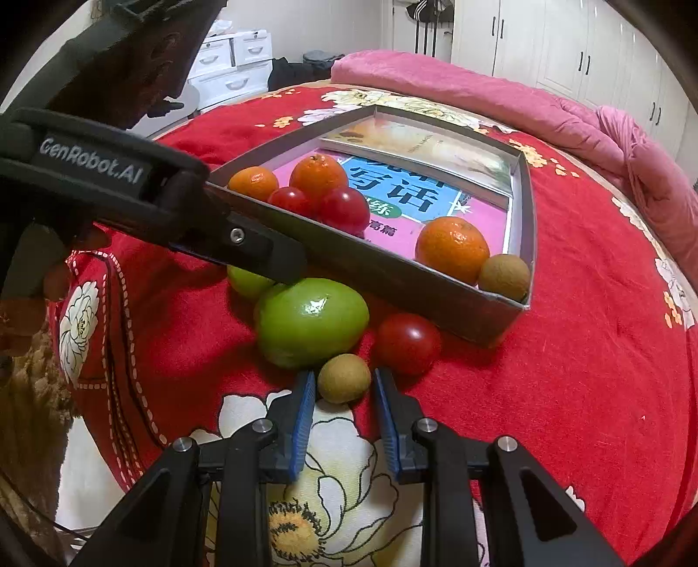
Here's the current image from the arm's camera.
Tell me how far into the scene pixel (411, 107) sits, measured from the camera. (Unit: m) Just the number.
0.390
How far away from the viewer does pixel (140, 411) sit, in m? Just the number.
0.106
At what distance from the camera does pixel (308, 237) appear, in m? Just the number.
0.137
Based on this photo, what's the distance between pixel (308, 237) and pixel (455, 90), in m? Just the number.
0.687
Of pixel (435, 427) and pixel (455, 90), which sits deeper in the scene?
pixel (455, 90)
